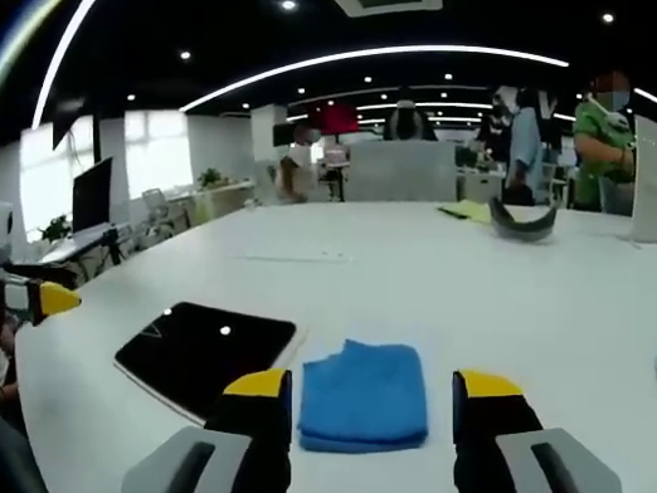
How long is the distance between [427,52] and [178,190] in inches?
201.90

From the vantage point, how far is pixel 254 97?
5127 mm

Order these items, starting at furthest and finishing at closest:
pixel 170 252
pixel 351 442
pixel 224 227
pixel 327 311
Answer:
pixel 224 227
pixel 170 252
pixel 327 311
pixel 351 442

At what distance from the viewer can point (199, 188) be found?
3.942 metres

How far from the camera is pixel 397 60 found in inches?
152.03

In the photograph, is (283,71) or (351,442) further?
(283,71)

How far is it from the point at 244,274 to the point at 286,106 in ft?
21.472

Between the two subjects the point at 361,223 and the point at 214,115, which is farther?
the point at 214,115

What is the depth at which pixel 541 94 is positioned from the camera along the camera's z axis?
347.1 cm

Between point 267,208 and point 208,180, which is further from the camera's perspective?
point 208,180

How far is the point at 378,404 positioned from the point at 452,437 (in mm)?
62

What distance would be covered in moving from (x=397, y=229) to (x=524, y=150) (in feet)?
5.283

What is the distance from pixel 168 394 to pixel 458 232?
610mm

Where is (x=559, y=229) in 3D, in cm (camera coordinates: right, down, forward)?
(60.0, -5.3, 50.3)

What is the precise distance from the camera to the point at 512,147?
1535 mm

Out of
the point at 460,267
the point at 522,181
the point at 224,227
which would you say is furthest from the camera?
the point at 522,181

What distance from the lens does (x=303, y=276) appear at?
0.435 m

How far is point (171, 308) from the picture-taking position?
0.358 m

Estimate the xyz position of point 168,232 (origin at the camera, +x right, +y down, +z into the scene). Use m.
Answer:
(-2.454, -0.238, 3.519)

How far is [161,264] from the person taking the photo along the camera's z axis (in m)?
0.581

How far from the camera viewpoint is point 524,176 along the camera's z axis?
1495mm

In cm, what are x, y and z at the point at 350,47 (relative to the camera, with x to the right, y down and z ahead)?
(23.2, -311.7, 328.9)

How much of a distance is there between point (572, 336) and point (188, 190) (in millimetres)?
5426
